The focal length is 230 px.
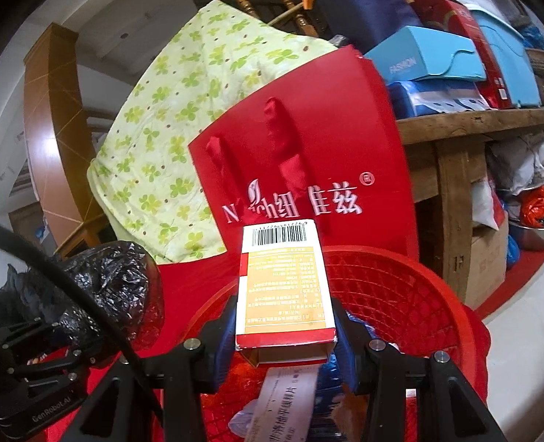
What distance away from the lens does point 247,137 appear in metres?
0.283

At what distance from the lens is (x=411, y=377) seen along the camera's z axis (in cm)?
5.4

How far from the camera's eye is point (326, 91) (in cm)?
19.0

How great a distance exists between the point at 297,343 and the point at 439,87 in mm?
512

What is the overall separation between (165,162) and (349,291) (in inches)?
43.37

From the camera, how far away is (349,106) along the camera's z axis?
7.21 inches

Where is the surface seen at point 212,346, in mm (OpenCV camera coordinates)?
(-23, 46, 73)

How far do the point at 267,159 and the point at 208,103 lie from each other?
36.37 inches

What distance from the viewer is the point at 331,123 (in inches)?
8.05

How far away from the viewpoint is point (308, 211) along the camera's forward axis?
278mm

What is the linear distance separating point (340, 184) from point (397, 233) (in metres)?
0.079

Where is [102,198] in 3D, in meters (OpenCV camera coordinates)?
(-0.944, -0.146, 0.995)

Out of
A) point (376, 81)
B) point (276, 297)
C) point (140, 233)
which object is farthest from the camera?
point (140, 233)

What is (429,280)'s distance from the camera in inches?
5.33

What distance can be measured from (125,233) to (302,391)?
4.302ft

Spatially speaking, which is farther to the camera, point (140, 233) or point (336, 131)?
point (140, 233)

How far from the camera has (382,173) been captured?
19.3cm

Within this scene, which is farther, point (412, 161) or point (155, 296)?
point (412, 161)

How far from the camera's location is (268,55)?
0.548 meters

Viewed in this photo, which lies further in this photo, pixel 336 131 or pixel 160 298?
pixel 336 131

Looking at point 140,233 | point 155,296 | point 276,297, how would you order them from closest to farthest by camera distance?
1. point 276,297
2. point 155,296
3. point 140,233

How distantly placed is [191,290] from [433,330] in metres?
0.622

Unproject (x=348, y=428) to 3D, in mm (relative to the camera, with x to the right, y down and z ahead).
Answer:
(54, 150, 105)
